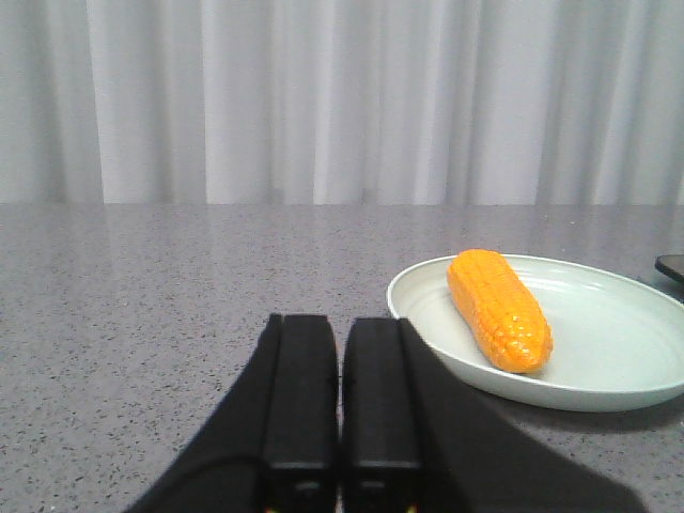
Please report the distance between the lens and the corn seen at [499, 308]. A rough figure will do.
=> 32 centimetres
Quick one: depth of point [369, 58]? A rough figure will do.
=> 70 centimetres
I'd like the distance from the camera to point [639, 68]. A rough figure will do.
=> 71 centimetres
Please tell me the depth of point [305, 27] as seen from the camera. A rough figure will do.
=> 66 centimetres
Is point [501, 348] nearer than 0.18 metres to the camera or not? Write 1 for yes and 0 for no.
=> 0
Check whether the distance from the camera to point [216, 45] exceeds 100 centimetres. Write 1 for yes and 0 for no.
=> 0
